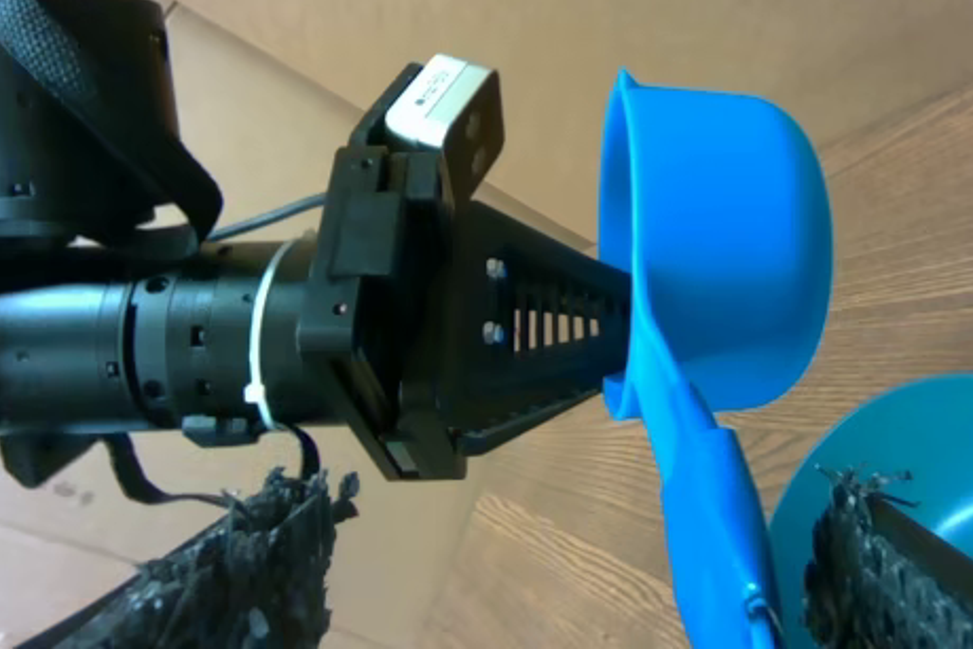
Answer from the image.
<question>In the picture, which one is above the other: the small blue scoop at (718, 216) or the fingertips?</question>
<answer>the small blue scoop at (718, 216)</answer>
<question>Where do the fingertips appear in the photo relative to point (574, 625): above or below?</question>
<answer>above</answer>
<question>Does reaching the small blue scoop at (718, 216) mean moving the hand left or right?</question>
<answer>right</answer>
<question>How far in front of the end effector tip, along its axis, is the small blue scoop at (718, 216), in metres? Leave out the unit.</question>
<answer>0.066</answer>
